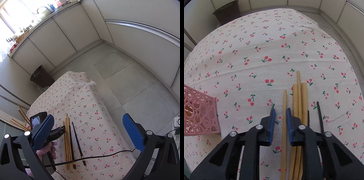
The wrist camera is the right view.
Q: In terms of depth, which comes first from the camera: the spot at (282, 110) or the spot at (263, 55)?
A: The spot at (282, 110)
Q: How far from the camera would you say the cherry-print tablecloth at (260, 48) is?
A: Roughly 15.6 cm
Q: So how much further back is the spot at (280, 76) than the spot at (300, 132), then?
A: Roughly 6.9 cm
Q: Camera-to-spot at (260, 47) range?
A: Roughly 15.6 cm
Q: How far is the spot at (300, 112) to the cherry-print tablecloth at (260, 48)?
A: Roughly 13.8 cm
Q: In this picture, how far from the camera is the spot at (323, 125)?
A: Roughly 11.0 cm
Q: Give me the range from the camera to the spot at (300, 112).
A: Roughly 11.7 cm
